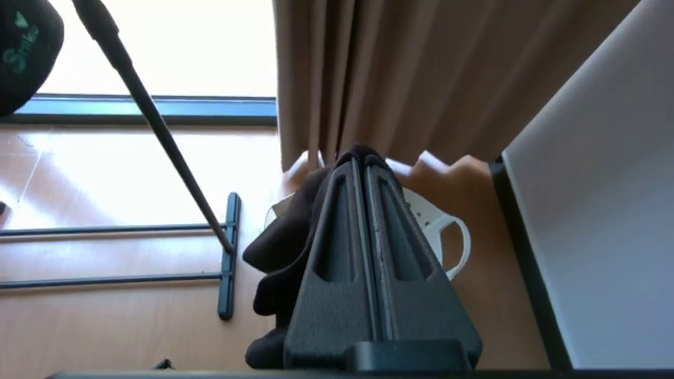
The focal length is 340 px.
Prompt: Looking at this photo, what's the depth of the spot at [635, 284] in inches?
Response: 30.4

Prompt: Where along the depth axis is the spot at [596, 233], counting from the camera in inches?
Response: 34.7

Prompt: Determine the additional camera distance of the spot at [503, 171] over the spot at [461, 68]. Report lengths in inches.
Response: 15.9

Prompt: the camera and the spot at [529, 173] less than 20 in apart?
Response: no

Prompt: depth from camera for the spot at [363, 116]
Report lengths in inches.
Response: 40.2

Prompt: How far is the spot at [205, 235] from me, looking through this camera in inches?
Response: 45.4

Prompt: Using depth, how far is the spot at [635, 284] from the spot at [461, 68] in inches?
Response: 26.0

